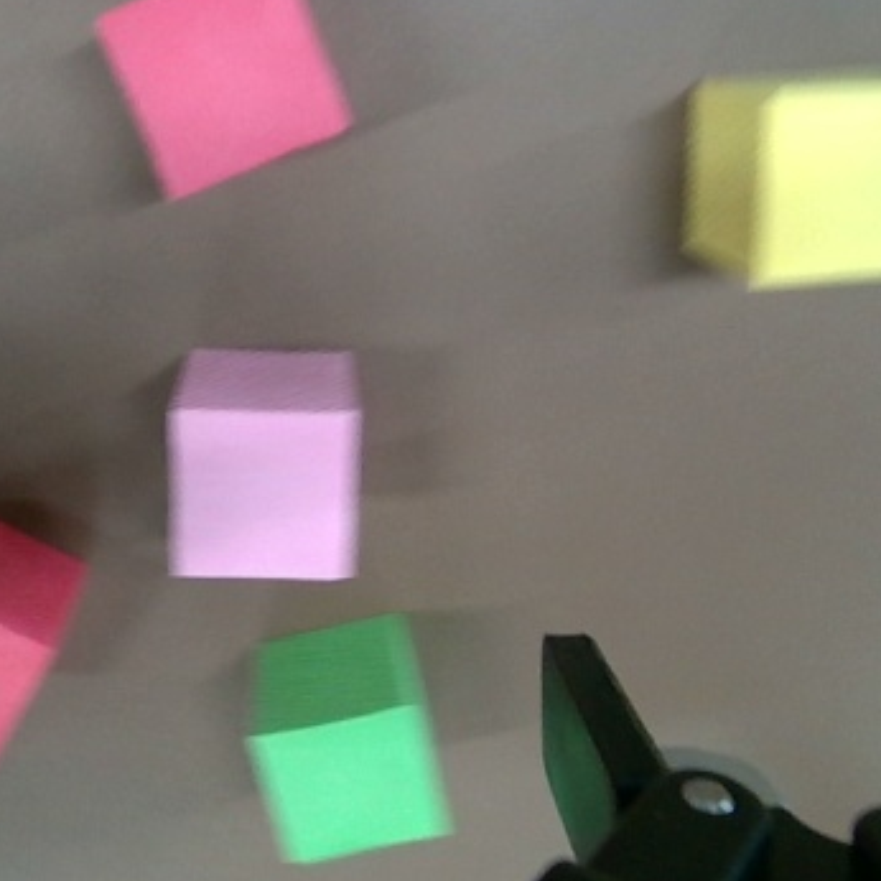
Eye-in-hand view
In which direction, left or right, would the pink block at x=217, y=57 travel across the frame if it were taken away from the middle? left
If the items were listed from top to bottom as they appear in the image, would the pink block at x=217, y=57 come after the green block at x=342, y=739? no
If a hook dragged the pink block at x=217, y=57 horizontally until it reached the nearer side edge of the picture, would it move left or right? left
